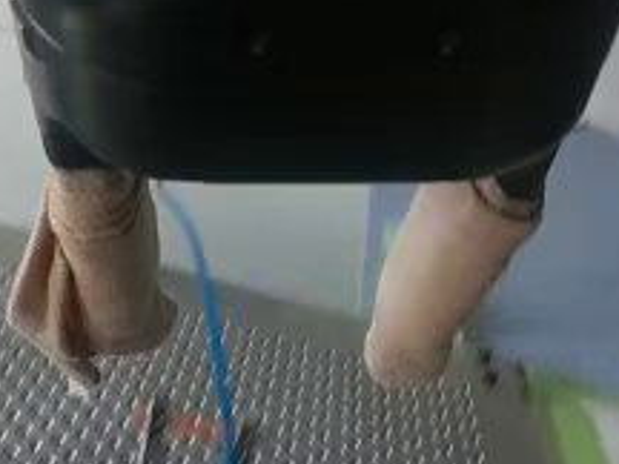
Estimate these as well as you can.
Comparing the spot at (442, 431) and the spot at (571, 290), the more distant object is the spot at (571, 290).
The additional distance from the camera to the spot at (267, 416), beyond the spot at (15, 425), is 7 cm.
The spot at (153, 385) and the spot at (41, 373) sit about 7 cm from each other.
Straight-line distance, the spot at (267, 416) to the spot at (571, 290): 38 cm.
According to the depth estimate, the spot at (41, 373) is 52 cm from the camera.
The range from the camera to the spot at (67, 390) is 52 cm.
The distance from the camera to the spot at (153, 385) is 54 cm.
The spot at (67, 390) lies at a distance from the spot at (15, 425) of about 5 cm.
